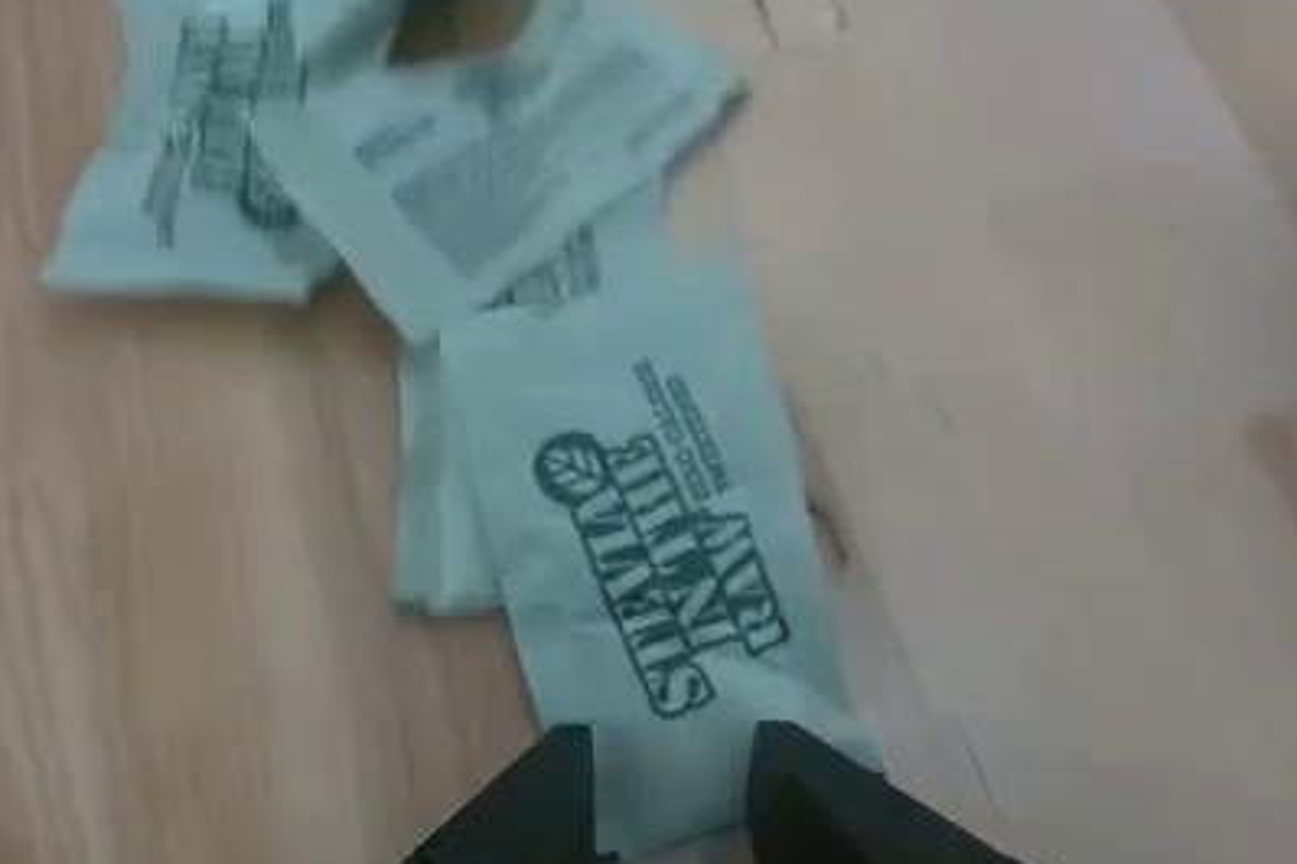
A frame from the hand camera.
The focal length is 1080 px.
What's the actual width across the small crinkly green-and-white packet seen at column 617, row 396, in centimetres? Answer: approximately 3.6 cm
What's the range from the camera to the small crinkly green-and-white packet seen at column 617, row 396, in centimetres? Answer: approximately 13.0 cm
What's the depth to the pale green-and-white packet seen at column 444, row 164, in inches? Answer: approximately 5.5 in
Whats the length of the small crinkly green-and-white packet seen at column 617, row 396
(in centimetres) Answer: approximately 6.6 cm
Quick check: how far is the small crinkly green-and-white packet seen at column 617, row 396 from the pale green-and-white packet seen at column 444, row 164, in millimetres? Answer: approximately 40 mm
